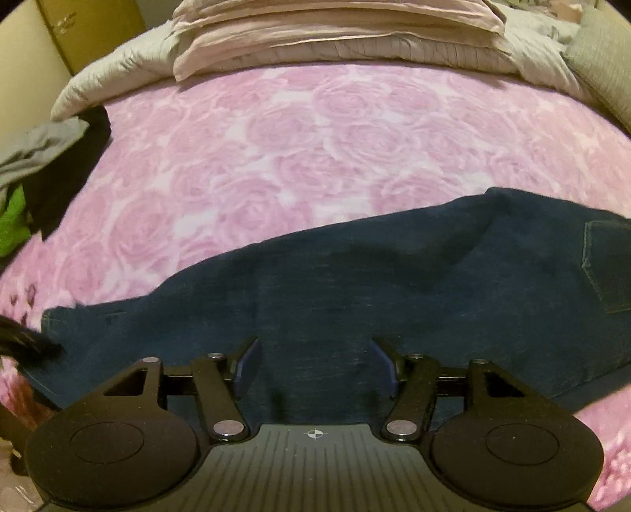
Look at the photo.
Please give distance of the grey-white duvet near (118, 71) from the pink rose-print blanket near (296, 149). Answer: 66 cm.
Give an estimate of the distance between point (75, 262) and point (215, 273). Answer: 26 cm.
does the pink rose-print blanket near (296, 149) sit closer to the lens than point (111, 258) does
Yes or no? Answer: No.
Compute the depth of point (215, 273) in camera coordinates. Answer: 26 cm.
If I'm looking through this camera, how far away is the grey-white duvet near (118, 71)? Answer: 54 cm.
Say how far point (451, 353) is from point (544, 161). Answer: 38 cm.
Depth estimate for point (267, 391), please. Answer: 21 cm.
